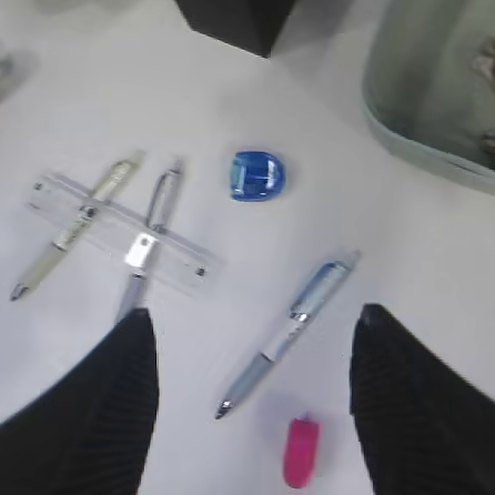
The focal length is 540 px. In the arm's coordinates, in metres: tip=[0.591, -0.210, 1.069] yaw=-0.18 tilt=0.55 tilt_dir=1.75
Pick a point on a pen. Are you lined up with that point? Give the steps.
Pen: pixel (333, 273)
Spot straight below the gripper: (323, 275)
Gap right in the image ≈ 0.007 m
Gap up in the image ≈ 0.001 m
Image right, in the arm's axes = (cos(yaw), sin(yaw)) = (cos(-0.18), sin(-0.18)) = (0.984, -0.179)
Image up, in the arm's axes = (-sin(yaw), cos(yaw)) = (0.179, 0.984)
Move = gap right × image right + gap up × image up = 0.007 × (0.984, -0.179) + 0.001 × (0.179, 0.984) = (0.007, 0.000) m
Goal = tip + move = (0.591, -0.210) + (0.007, 0.000) = (0.598, -0.210) m
Length of the move = √(0.007² + 0.000²) = 0.007 m
Lined up (within 0.02 m)? 0.007 < 0.02, so yes
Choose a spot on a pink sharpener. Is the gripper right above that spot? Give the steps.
Pink sharpener: pixel (303, 434)
Spot straight below the gripper: (323, 275)
Gap right in the image ≈ -0.012 m
Gap up in the image ≈ -0.101 m
Image right, in the arm's axes = (cos(yaw), sin(yaw)) = (cos(-0.18), sin(-0.18)) = (0.984, -0.179)
Image up, in the arm's axes = (-sin(yaw), cos(yaw)) = (0.179, 0.984)
Move = gap right × image right + gap up × image up = -0.012 × (0.984, -0.179) + (-0.101) × (0.179, 0.984) = (-0.030, -0.097) m
Goal = tip + move = (0.591, -0.210) + (-0.030, -0.097) = (0.561, -0.307) m
Length of the move = √((-0.030)² + (-0.097)²) = 0.102 m
Lined up (within 0.02 m)? 0.102 ≥ 0.02, so no
